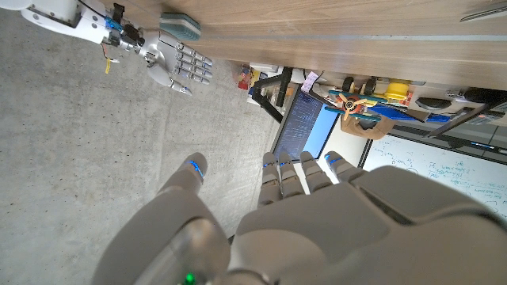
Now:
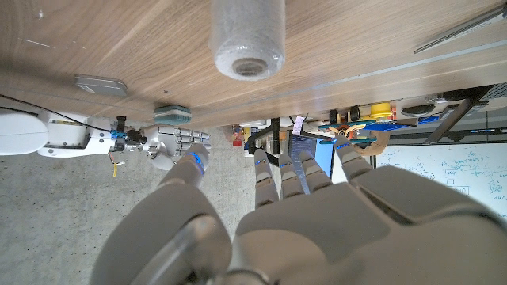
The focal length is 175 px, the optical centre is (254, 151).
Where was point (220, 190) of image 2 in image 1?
[216, 127]
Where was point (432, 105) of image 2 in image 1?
[449, 102]
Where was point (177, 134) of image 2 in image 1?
[179, 50]
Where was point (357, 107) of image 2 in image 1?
[375, 80]
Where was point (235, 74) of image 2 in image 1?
out of view
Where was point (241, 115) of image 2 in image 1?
[254, 51]
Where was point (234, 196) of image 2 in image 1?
[227, 138]
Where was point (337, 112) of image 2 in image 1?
[353, 80]
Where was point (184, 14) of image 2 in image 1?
out of view
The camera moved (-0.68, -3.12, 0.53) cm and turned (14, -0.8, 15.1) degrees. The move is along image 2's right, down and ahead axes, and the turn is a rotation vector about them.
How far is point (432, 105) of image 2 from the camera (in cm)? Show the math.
Match in image 1: (449, 102)
Lens distortion: small
With the camera's turn undone = (449, 102) rotated by (-14, 0.8, -15.1) degrees = (428, 99)
Disparity in y = 99 - 105 = -6 px, too small to triangulate
Estimated depth ≈ 79.3 cm
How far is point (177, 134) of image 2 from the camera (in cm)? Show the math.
Match in image 1: (179, 50)
Lens distortion: small, but non-square pixels can throw off triangulation
Estimated depth ≈ 53.7 cm
